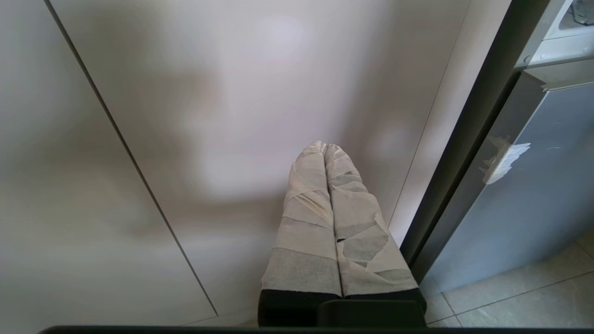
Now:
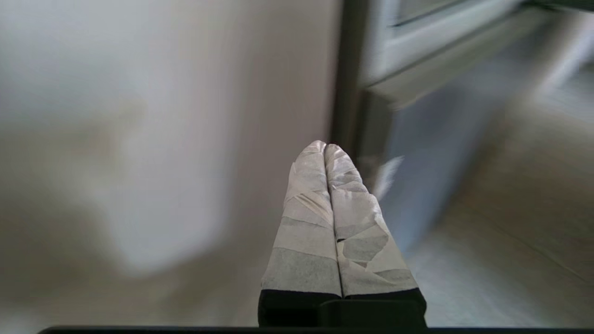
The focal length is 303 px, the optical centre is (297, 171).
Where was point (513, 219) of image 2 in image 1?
hidden
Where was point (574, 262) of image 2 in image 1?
out of view
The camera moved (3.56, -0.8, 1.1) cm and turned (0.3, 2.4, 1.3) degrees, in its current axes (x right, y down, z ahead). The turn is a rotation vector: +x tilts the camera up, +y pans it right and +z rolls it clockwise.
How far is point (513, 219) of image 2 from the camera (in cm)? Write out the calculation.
Match in image 1: hidden, so can't triangulate
Depth ≈ 116.0 cm
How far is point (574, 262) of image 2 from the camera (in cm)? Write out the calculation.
Match in image 1: out of view, so can't triangulate
Depth ≈ 104.4 cm
